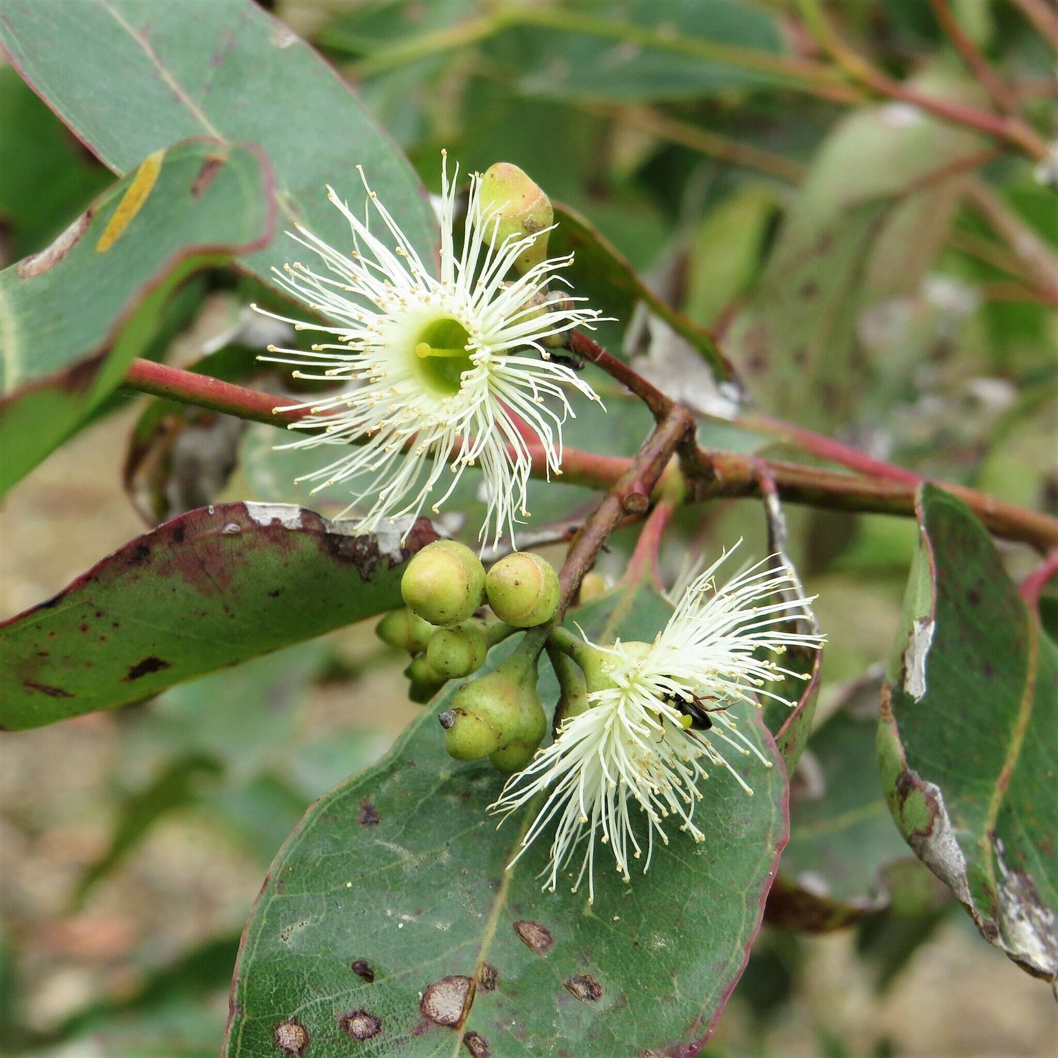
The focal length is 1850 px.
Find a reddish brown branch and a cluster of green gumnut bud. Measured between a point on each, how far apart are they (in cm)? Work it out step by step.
Reddish brown branch: pixel (617, 500), depth ≈ 15.1 cm
Cluster of green gumnut bud: pixel (467, 643), depth ≈ 14.4 cm
Difference in the image plane ≈ 1.6 cm
Depth difference = 15.1 − 14.4 = 0.7 cm
Straight-line distance = √(difference in the image plane² + depth difference²) = √(1.6² + 0.7²) = 1.7 cm
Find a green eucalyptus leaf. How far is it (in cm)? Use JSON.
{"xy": [838, 824], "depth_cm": 19.3}
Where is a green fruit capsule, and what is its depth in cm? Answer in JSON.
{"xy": [517, 211], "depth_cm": 15.3}
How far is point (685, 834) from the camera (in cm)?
14.9
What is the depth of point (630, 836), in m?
0.150
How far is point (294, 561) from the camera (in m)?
0.153
